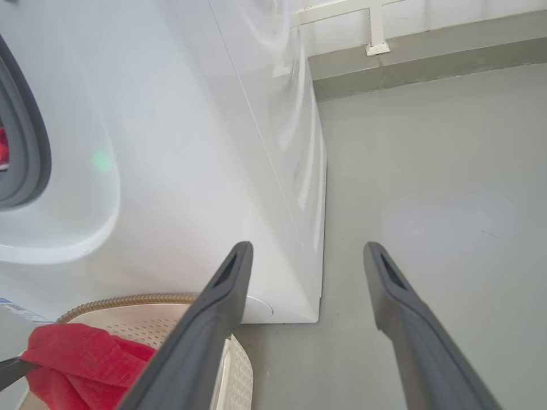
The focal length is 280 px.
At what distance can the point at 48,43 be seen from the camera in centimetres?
17.5

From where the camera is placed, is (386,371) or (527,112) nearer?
(386,371)

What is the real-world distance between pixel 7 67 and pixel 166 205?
5.54 inches

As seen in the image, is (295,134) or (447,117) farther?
(447,117)

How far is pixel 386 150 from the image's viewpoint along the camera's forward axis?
2.040 ft

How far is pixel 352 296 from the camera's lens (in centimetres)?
41.8

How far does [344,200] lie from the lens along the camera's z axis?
56.1cm

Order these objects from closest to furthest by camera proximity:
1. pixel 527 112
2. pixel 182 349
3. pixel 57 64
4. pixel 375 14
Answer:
pixel 182 349 → pixel 57 64 → pixel 527 112 → pixel 375 14

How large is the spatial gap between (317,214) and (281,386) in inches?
9.82

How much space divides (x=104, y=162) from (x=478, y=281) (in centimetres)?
46.9

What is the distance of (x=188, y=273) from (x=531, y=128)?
27.60 inches

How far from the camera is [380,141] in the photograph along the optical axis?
0.652 meters

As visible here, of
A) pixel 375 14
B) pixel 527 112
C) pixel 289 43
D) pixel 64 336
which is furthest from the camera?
pixel 375 14

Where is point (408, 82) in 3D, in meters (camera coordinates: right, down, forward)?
(0.396, -0.359, 0.779)

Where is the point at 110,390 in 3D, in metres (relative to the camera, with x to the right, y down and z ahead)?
(-0.169, 0.193, 0.299)

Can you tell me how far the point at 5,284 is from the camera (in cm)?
43.6

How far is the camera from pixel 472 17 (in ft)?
2.627

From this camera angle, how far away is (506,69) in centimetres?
68.7

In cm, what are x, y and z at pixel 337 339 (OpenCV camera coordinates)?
(9.0, 18.8, 38.4)

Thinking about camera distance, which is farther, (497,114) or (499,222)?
(497,114)

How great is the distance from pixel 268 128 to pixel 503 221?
41.8cm

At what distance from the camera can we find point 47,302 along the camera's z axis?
1.535ft

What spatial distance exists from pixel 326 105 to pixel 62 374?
2.720 feet
